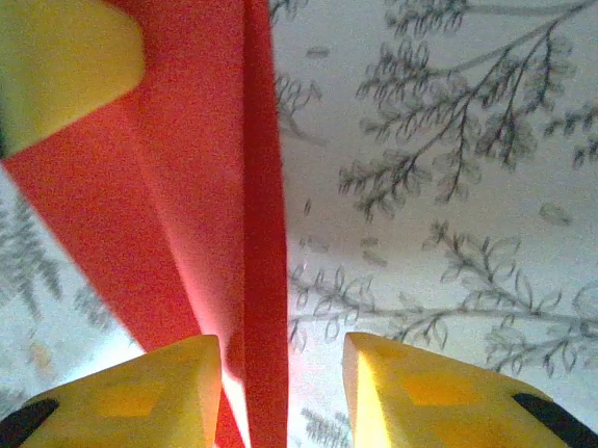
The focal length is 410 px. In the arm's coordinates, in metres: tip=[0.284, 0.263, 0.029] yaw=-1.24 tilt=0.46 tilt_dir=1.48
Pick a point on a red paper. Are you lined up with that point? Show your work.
Red paper: pixel (157, 190)
Going straight down, the gripper lands at: (308, 316)
Error right in the image ~ -0.043 m
Error up in the image ~ 0.032 m
Image right, in the arm's axes = (cos(yaw), sin(yaw)) = (cos(-1.24), sin(-1.24)) = (0.325, -0.946)
Image up, in the arm's axes = (-sin(yaw), cos(yaw)) = (0.946, 0.325)
Move = error right * image right + error up * image up = -0.043 * (0.325, -0.946) + 0.032 * (0.946, 0.325) = (0.016, 0.051) m
Target = tip + move = (0.284, 0.263) + (0.016, 0.051) = (0.300, 0.314) m
Distance to move = sqrt(0.016**2 + 0.051**2) = 0.053 m
Lined up (within 0.02 m)? 0.053 >= 0.02, so no
